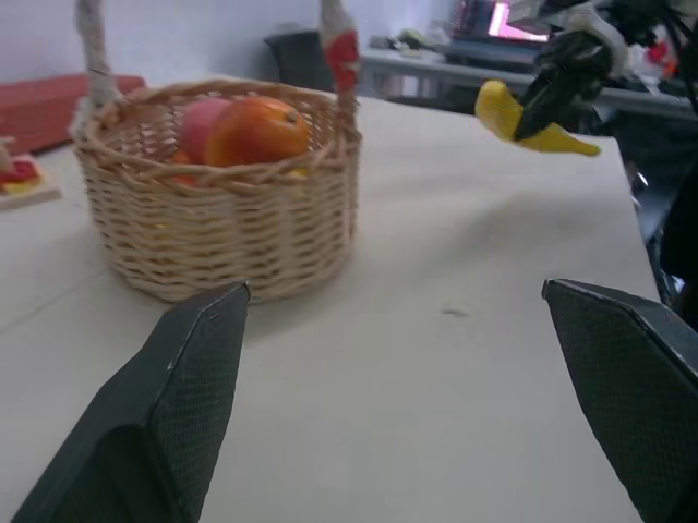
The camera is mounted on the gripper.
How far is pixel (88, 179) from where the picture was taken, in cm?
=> 24.8
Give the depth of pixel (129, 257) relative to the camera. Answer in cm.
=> 26.9
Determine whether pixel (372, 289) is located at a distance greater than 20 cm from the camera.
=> yes
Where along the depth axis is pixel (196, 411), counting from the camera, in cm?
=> 6.8
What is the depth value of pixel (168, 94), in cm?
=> 34.6
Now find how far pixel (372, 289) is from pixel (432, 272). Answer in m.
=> 0.053
